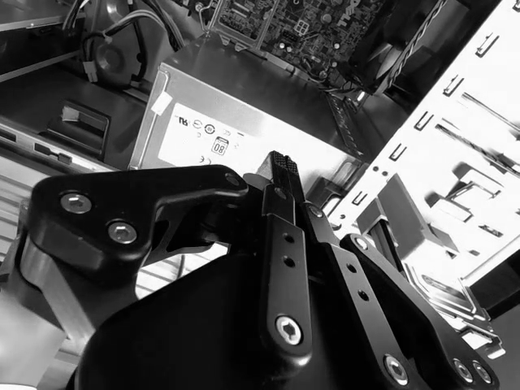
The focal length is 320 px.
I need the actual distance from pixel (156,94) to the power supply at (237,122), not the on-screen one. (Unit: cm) 5.1
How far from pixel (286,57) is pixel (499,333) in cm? 198.8
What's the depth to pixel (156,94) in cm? 19.3
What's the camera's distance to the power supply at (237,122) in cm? 20.1
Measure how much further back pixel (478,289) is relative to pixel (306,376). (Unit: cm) 153.5
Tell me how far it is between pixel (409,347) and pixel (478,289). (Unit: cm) 189.7
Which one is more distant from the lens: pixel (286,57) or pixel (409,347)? pixel (286,57)
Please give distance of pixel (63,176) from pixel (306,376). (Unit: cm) 7.2
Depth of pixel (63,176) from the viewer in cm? 7.8
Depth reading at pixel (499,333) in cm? 163.6
